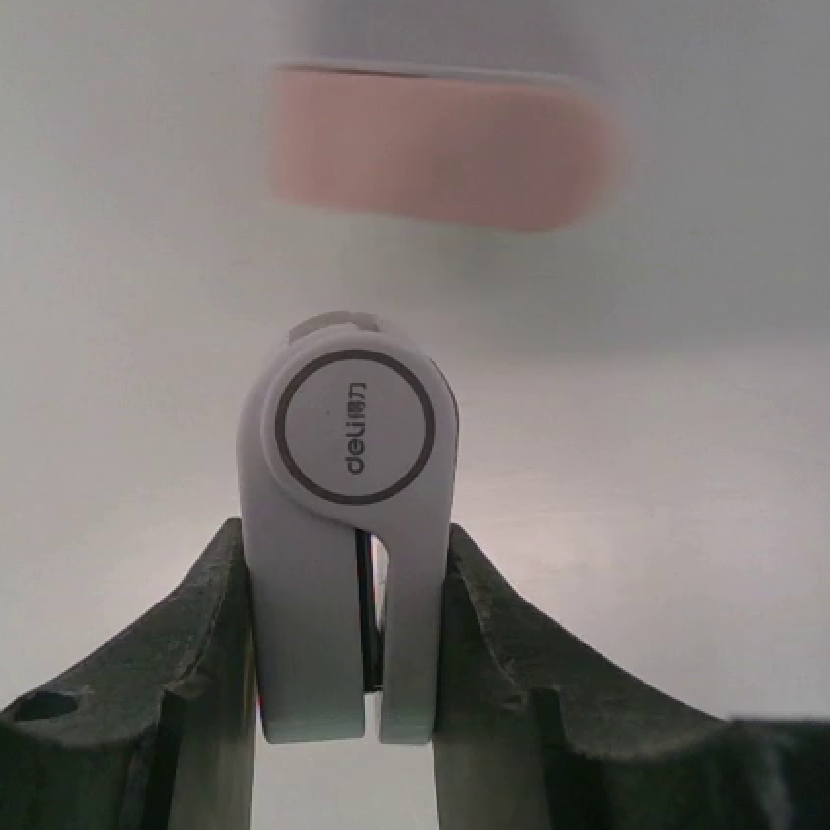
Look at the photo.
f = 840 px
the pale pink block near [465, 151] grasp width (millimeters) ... 22
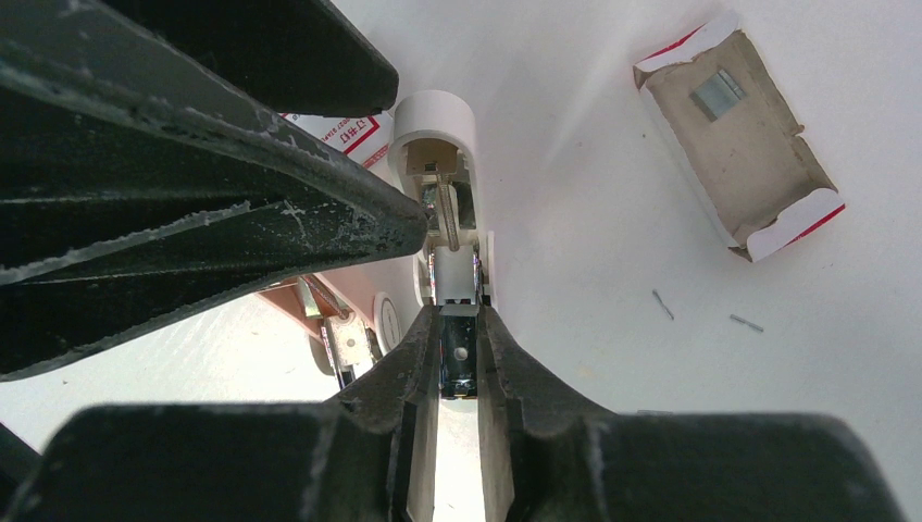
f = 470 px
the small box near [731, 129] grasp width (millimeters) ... 42
